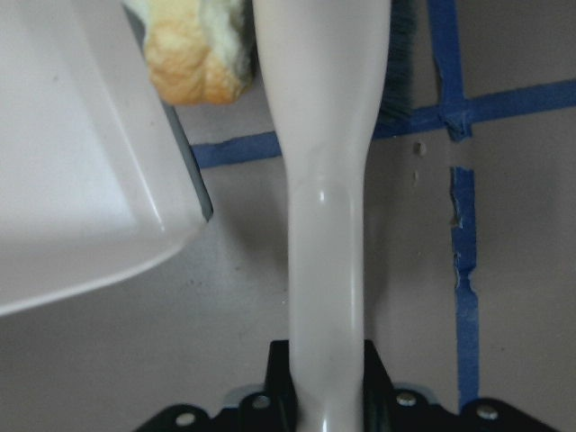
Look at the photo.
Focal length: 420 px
> From where the camera stands, is pixel 74,188 or pixel 364,25 closer?
pixel 364,25
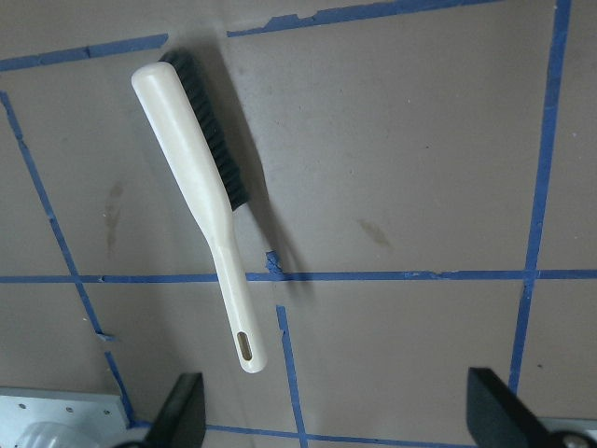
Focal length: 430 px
> From where the camera stands, is pixel 437,195 or pixel 182,95 closer?
pixel 182,95
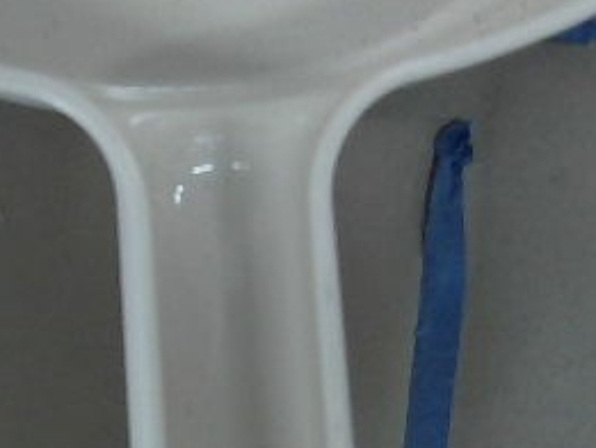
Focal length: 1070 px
> From where the camera stands, is pixel 67,378 or pixel 156,284 closer?
pixel 156,284
